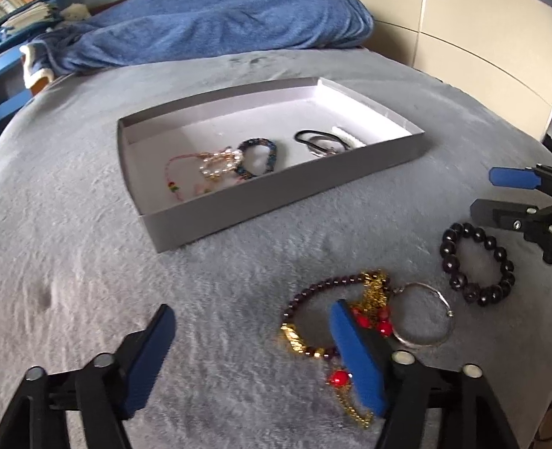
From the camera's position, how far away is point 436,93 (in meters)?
0.545

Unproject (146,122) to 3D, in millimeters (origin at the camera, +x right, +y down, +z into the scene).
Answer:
(-147, -120, 261)

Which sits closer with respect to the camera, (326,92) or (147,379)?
(147,379)

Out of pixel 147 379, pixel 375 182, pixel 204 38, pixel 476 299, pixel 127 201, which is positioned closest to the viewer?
pixel 147 379

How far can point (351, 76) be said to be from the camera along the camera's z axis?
1.774 ft

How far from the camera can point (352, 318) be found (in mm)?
95

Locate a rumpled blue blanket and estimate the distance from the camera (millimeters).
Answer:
(219, 17), 713 millimeters

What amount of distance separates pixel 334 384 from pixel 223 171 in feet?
0.602

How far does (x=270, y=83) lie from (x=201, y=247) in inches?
10.22

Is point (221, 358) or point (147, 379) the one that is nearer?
point (147, 379)

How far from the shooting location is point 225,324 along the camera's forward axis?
0.132 metres

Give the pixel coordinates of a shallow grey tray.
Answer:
[283, 197]

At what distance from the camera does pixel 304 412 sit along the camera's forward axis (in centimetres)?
10.1

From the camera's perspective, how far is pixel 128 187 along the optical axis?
15.5 centimetres

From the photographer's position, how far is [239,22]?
0.742 m

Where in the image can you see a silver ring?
(421, 345)

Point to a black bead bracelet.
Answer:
[448,252]

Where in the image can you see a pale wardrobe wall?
(467,22)

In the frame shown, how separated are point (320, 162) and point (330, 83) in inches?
9.09

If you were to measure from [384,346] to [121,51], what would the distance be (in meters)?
1.018

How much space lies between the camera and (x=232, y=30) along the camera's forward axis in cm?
74.3

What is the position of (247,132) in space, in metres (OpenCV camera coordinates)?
(-0.031, -0.103, 0.280)
